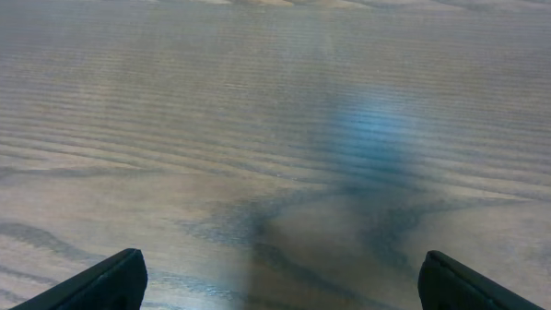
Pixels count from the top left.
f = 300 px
i need the depth for pixel [296, 174]
Answer in cm. Reply in plain English. -> Around 20.9 centimetres.
Does pixel [362, 299] or pixel [377, 70] sit farther from the camera? Reply in plain English. -> Pixel [377, 70] sits farther back.
Give the 3D distance separating pixel [493, 18] and pixel [161, 142]. Answer in cm. Reply in plain English. -> About 30.4 centimetres, straight-line.
is pixel [0, 108] closer than 39 centimetres to the camera -> Yes.
For the log: distance between pixel [362, 299] and pixel [0, 108] in cm? Reply in plain English. -> About 32.0 centimetres.
